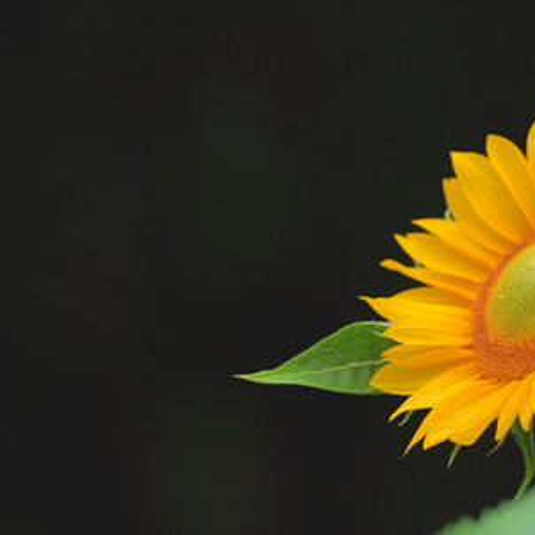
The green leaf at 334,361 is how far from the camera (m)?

0.623

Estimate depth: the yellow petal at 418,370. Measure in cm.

64.1

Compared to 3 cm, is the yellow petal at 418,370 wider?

no

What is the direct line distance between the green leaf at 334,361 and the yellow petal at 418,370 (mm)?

36

